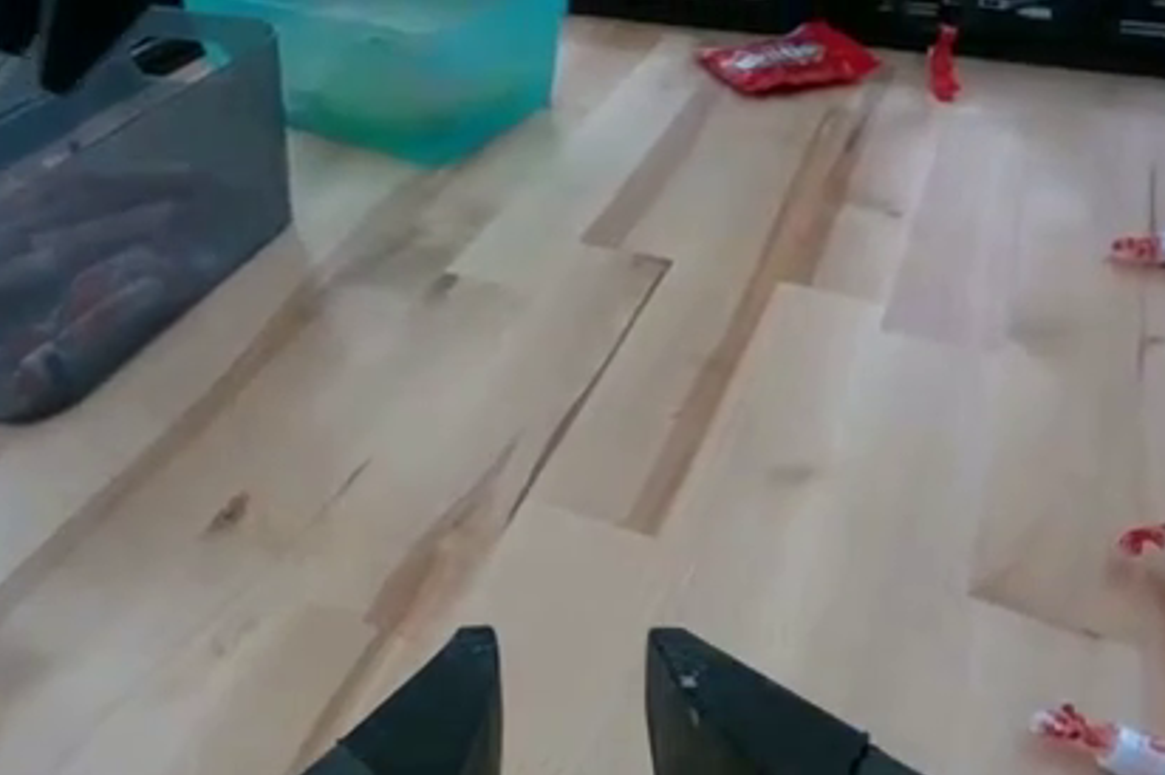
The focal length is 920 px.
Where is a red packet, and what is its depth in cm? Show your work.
Position in the image: (801, 60)
Edge pixels: (709, 69), (863, 48)
Span in pixels = sqrt((863 - 709)^2 + (69 - 48)^2) = 155 px
Physical span ≈ 9.0 cm
Distance = focal length * physical span / span in pixels = 920 * 9.0 / 155 = 53.4 cm
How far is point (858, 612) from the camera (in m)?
0.253
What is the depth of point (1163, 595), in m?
0.251
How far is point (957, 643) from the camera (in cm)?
24.5
